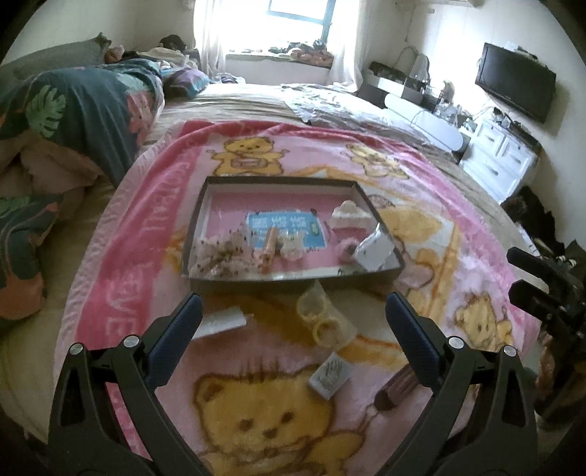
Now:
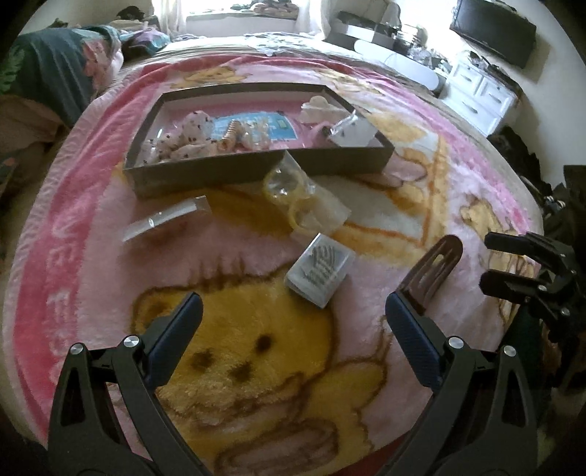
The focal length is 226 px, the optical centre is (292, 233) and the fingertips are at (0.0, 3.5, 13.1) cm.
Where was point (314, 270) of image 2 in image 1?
[325, 378]
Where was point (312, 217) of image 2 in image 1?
[330, 335]
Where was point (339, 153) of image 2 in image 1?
[359, 277]
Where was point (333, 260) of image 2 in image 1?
[339, 371]
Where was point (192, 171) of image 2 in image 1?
[239, 285]
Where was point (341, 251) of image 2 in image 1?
[346, 365]
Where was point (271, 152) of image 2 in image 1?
[305, 280]
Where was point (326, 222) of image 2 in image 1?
[339, 339]
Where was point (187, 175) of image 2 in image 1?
[235, 287]
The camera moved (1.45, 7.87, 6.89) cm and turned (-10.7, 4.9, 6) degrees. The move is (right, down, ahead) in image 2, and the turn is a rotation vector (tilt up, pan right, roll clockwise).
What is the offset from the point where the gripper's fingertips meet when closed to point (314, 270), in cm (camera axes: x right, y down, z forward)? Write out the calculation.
Same point in image 1: (325, 378)
Lens distortion: too large to triangulate
Depth by eye ~ 14.9 cm
Right of the camera = (x - centre x) * depth / focal length = (314 - 292) * 14.9 / 226 = 1.5 cm
Down from the camera = (y - centre y) * depth / focal length = (270 - 233) * 14.9 / 226 = 2.4 cm
From the fingertips = (right, down, depth) - fingertips = (1.5, 2.4, 14.9) - (0.0, 3.5, 13.1) = (1.5, -1.1, 1.8) cm
Between the fingers? no
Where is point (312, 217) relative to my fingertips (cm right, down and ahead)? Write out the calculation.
Same point in image 1: (330, 335)
Lens distortion: too large to triangulate
Depth by eye ~ 18.4 cm
Right of the camera = (x - centre x) * depth / focal length = (312 - 292) * 18.4 / 226 = 1.6 cm
Down from the camera = (y - centre y) * depth / focal length = (217 - 233) * 18.4 / 226 = -1.3 cm
From the fingertips = (right, down, depth) - fingertips = (1.6, -1.3, 18.4) - (0.0, 3.5, 13.1) = (1.6, -4.8, 5.3) cm
Between the fingers? no
